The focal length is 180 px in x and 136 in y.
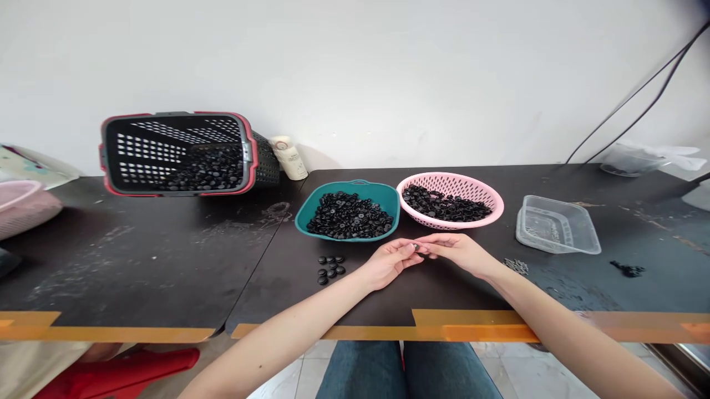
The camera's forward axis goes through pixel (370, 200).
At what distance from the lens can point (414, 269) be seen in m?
0.388

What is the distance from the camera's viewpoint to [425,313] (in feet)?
0.924

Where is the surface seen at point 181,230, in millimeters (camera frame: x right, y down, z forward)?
(-490, 105, 456)

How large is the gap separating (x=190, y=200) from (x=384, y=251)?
64.9cm

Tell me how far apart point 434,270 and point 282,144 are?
57.9 centimetres

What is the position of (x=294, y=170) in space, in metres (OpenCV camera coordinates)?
(-0.250, -0.128, 0.577)

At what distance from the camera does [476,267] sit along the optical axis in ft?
0.887

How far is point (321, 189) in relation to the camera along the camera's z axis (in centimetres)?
44.6

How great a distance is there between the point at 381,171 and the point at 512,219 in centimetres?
44.6

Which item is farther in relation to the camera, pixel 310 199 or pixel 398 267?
pixel 310 199

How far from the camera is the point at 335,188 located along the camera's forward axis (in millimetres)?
472

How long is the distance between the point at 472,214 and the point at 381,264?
0.263 m

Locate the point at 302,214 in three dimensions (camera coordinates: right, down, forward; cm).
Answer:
(-14.7, 4.1, 38.2)

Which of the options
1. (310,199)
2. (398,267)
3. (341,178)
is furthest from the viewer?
(341,178)

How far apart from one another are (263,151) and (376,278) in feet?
1.677

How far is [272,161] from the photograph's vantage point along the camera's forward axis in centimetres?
54.4

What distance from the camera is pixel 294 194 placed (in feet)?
1.838

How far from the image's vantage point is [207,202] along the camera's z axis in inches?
21.41

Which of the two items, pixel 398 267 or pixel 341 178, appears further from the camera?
pixel 341 178

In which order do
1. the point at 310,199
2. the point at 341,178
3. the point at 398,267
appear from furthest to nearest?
1. the point at 341,178
2. the point at 310,199
3. the point at 398,267

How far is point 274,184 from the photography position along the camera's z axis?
0.599 m

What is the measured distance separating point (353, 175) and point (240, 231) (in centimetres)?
41.9
